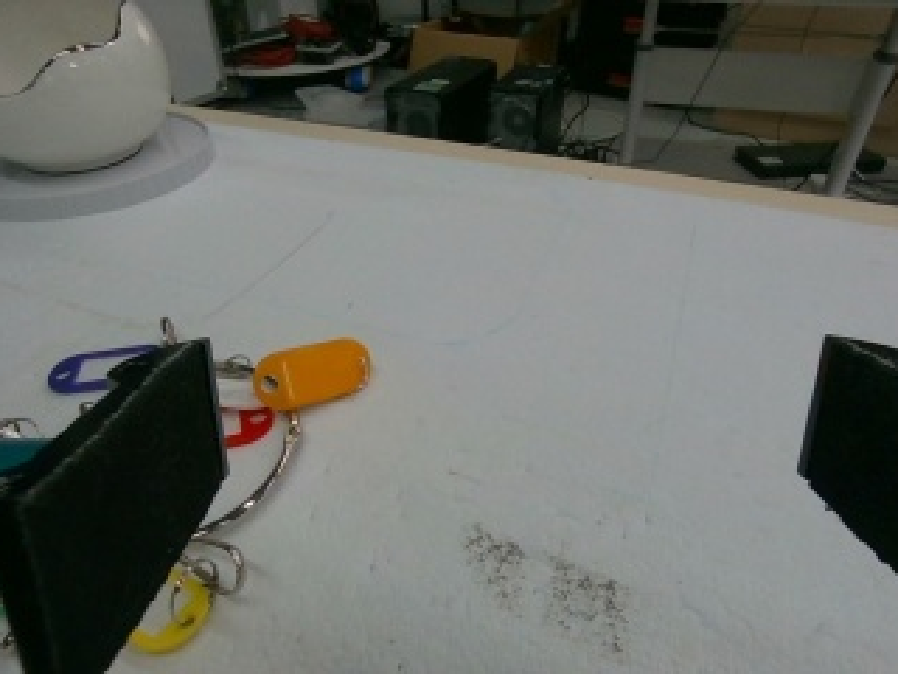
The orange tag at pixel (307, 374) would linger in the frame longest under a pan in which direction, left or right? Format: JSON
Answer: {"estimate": "left"}
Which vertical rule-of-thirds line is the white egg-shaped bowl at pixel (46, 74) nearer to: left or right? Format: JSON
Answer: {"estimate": "left"}
